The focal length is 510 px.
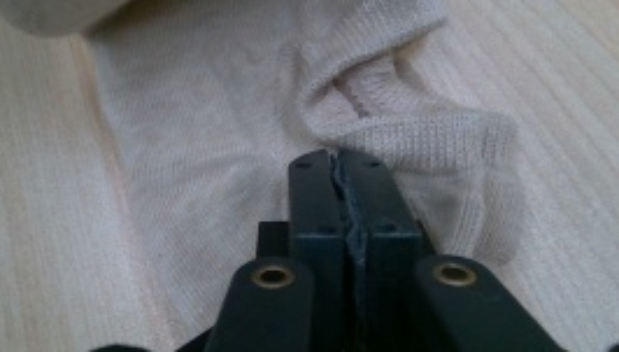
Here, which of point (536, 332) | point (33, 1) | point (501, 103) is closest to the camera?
point (536, 332)

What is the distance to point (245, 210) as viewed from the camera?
0.106 metres

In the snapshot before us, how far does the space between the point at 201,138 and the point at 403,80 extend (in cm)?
4.8

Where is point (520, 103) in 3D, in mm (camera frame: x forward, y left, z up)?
(122, -50, 17)

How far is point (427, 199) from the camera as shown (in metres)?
0.101

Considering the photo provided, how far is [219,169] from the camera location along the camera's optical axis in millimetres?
109

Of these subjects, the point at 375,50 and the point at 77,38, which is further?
the point at 77,38

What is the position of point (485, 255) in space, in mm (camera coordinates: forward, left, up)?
(100, -34, -15)

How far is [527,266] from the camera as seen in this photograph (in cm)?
10.7

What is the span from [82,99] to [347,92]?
0.233ft

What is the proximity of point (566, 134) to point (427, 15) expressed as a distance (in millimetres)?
42

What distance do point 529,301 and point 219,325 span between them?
0.078 m

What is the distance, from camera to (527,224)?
0.359ft

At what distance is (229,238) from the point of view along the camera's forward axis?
0.104 meters

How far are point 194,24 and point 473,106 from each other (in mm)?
72

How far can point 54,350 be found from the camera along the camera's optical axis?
109 millimetres

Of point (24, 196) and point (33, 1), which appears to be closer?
point (33, 1)

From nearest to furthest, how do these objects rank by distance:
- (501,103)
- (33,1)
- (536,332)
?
(536,332) < (33,1) < (501,103)

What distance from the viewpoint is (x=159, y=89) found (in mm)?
121

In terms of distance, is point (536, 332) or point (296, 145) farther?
point (296, 145)

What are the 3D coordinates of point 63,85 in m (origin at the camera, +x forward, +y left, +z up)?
(0.133, 0.067, 0.025)

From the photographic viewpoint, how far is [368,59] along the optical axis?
116 millimetres

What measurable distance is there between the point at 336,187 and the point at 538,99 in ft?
0.217
